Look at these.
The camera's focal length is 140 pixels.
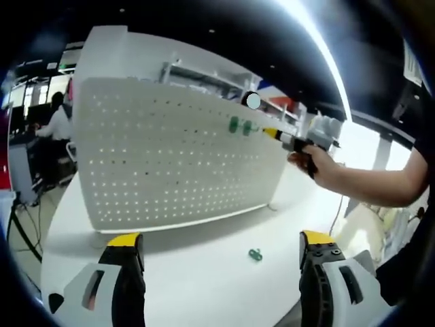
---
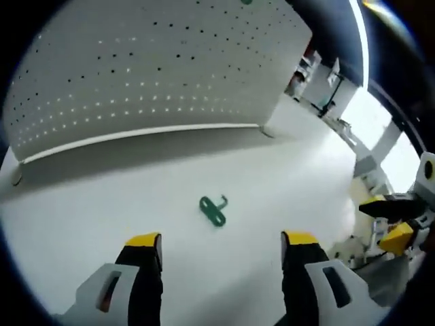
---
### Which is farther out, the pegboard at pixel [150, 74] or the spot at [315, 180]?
the spot at [315, 180]

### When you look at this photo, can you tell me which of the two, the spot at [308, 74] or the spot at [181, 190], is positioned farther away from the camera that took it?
the spot at [308, 74]

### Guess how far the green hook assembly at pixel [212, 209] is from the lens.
approximately 173 millimeters

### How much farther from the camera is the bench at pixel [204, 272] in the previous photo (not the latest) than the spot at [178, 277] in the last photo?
153 millimeters

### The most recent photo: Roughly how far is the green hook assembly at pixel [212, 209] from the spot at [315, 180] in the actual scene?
approximately 317 millimeters

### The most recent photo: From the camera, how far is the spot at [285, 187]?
approximately 275 millimeters

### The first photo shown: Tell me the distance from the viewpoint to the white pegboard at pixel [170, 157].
approximately 310 millimeters

